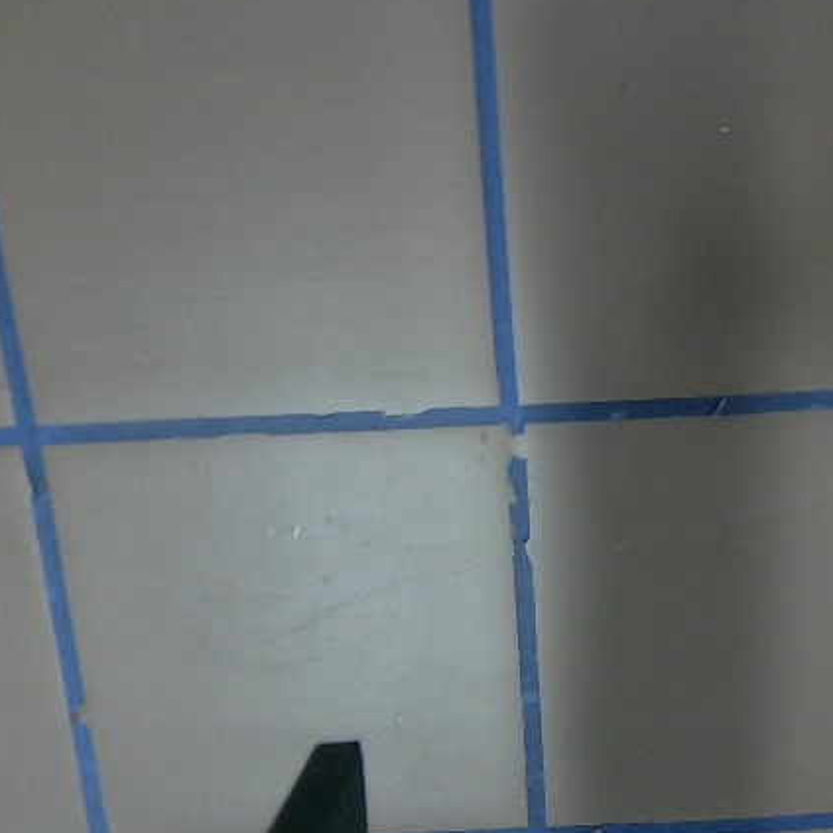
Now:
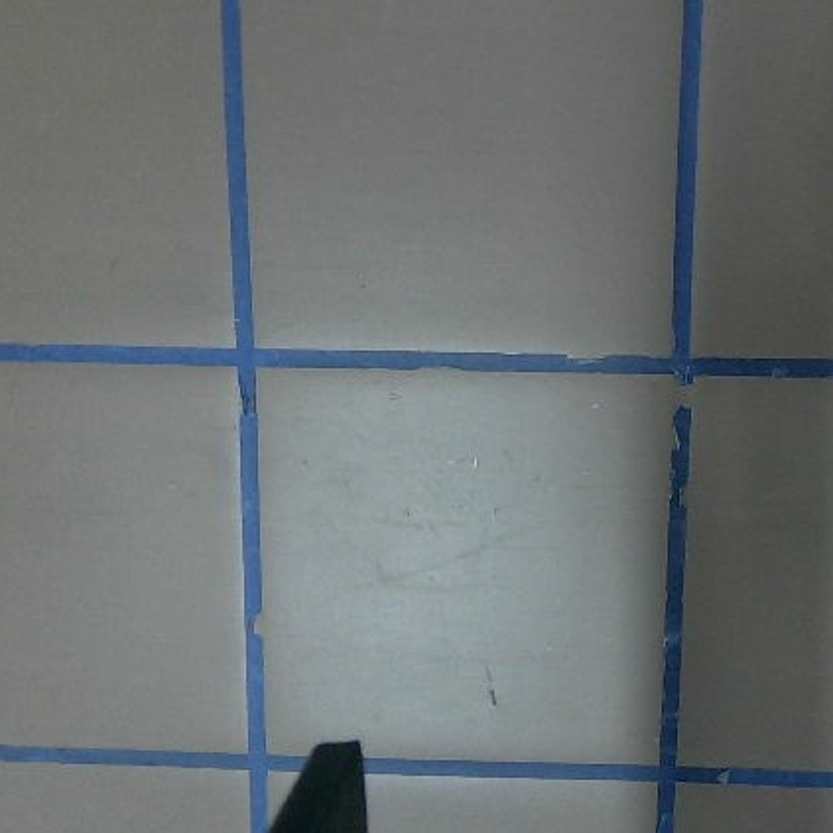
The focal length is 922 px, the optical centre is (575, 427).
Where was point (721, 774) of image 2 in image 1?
[595, 832]
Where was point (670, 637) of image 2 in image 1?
[527, 696]
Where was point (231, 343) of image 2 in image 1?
[10, 421]
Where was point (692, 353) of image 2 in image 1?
[521, 401]
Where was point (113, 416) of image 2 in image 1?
out of view
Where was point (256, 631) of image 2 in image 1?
[82, 721]
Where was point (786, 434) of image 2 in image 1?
[632, 479]
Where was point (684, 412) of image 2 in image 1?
[518, 463]
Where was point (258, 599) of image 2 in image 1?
[80, 689]
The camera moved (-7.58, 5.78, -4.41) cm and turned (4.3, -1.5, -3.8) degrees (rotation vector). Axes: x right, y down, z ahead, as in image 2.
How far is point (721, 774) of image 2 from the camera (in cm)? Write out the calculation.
In image 1: (595, 832)
Lens distortion: small
With the camera's turn undone = (595, 832) rotated by (-4.3, 1.5, 3.8) degrees = (590, 919)
Shift in y = 919 - 774 = 145 px
Pixels from centre = 919 - 427 = 492 px
Depth = (focal length × move down - pixels from centre × move ahead) / shift = (922 × 5.78 - 492 × (-4.41)) / 145 = (5329.16 - (-2169.72)) / 145 = 7498.88 / 145 = 51.7 cm
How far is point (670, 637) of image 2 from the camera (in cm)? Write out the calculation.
In image 1: (527, 696)
Lens distortion: small
With the camera's turn undone = (527, 696) rotated by (-4.3, 1.5, 3.8) degrees = (530, 769)
Shift in x = 530 - 670 = -140 px
Pixels from centre = 530 - 575 = -45 px
Depth = (focal length × move right - pixels from centre × move ahead) / shift = (922 × (-7.58) - (-45) × (-4.41)) / (-140) = (-6988.76 - 198.45) / (-140) = -7187.21 / (-140) = 51.3 cm
